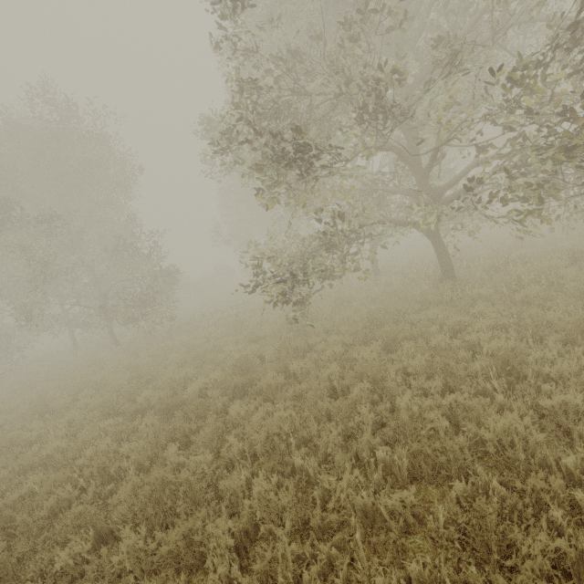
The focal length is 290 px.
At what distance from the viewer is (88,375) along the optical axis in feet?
45.2

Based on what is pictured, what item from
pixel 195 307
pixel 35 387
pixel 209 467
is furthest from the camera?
pixel 195 307

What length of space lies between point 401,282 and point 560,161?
7.77 metres

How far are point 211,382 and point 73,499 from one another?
354 cm

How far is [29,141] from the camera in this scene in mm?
14656

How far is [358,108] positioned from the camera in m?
6.76

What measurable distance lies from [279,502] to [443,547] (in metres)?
1.82

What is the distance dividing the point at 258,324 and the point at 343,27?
1022cm

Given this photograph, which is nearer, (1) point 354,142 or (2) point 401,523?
(2) point 401,523

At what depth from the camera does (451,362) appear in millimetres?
5055

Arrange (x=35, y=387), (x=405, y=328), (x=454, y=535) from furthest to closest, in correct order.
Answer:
1. (x=35, y=387)
2. (x=405, y=328)
3. (x=454, y=535)

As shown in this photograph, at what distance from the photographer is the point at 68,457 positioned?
246 inches

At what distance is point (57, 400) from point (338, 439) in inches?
448

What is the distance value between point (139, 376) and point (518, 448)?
37.4ft

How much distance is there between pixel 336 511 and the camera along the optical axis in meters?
3.75

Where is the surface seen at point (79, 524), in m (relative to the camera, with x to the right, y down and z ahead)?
(-3.03, 3.32, 4.17)

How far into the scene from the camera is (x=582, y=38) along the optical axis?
175 inches

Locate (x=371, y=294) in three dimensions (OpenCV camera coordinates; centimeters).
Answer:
(343, 10, 1255)

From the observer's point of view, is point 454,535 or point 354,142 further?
point 354,142

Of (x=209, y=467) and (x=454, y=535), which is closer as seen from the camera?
(x=454, y=535)

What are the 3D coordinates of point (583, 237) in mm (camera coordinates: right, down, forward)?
(11505, -2143, 11523)

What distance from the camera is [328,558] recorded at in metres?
3.12

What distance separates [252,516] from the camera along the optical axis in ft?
12.2
